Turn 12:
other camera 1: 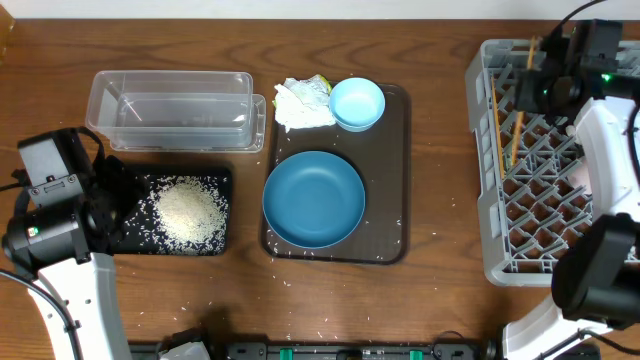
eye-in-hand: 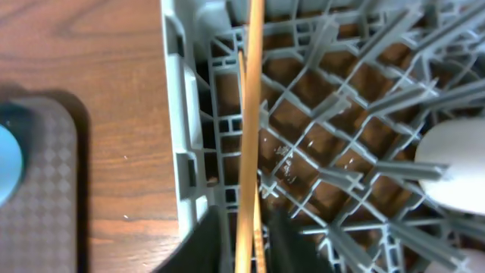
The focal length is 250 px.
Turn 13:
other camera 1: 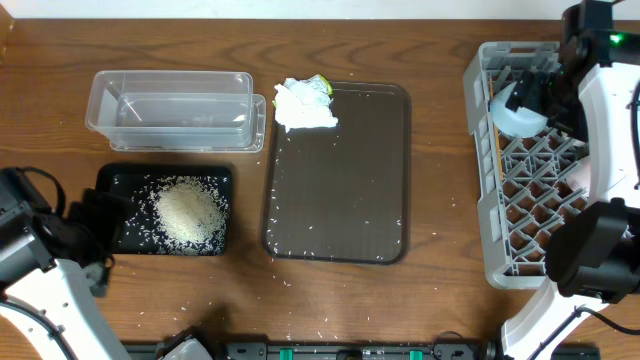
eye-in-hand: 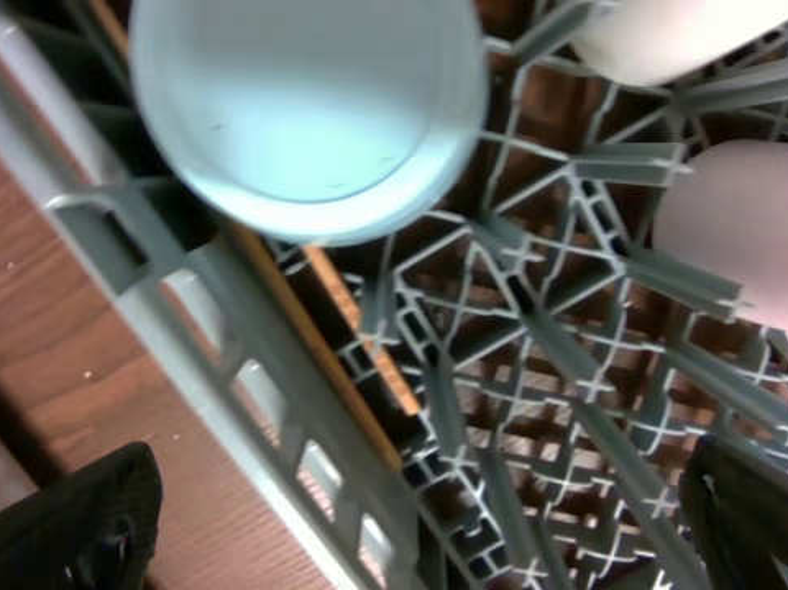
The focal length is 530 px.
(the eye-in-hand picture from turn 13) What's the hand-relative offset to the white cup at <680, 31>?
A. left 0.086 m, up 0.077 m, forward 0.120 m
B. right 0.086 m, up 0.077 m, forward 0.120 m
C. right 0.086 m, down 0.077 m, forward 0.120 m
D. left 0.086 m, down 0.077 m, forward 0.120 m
B
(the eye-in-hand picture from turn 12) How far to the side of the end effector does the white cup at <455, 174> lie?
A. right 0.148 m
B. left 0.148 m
A
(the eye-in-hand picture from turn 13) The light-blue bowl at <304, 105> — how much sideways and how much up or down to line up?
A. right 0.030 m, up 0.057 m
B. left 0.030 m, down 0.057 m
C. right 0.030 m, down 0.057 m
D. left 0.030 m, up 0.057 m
D
